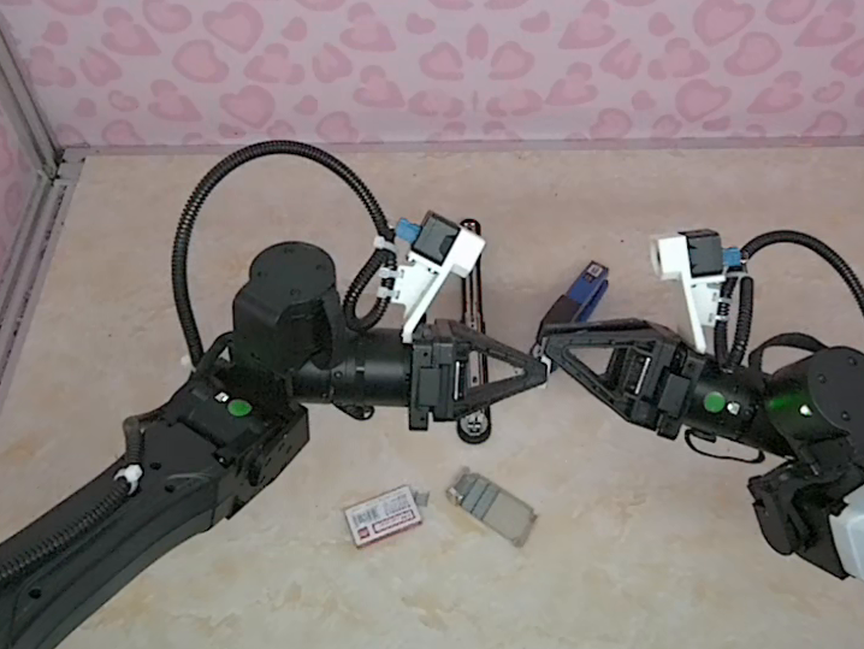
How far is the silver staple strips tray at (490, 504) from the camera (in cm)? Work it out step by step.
Edge pixels: (451, 478), (530, 531)
Physical size: about 9.4 cm
Apparent size = sqrt((530 - 451)^2 + (531 - 478)^2) = 95 px
Focal length: about 900 px
Depth = focal length * physical size / apparent size = 900 * 9.4 / 95 = 89.1 cm
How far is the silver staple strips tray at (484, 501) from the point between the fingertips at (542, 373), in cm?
30.3
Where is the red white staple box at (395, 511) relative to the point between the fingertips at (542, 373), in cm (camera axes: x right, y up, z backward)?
-11.7, -17.4, -23.0
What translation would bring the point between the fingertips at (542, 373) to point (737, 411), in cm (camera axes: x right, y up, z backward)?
13.9, -2.5, 1.4
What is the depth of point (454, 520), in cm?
90.1
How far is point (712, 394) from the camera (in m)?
0.648
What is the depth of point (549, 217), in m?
1.172
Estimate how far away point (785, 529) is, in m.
0.634
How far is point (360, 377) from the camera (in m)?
0.630
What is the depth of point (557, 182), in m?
1.196
